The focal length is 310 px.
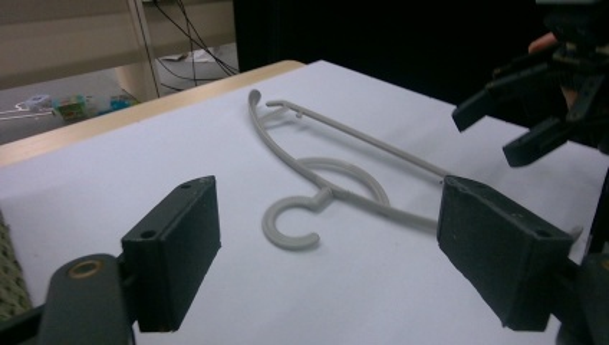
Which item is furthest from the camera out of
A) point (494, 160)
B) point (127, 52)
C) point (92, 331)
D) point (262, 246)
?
point (127, 52)

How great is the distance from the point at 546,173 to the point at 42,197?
22.63 inches

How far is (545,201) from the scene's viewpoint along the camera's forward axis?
0.346 metres

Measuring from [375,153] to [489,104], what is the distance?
0.141 m

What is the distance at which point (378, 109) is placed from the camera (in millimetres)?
502

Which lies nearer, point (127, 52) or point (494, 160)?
point (494, 160)

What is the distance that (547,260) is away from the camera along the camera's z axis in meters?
0.065

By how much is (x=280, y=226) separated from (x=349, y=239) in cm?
6.6

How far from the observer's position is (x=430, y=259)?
0.910 feet

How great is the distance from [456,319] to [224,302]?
0.175m

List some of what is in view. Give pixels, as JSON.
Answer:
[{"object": "hanger", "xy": [323, 178]}]

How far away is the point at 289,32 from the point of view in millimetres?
1391

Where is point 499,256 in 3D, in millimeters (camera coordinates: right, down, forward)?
(47, 20, 74)

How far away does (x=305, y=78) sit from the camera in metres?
0.590

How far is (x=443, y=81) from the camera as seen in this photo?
3.181 ft

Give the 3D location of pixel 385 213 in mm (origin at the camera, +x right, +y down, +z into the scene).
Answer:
(81, 41, 314)

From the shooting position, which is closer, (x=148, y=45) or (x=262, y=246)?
(x=262, y=246)

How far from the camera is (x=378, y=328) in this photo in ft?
0.740
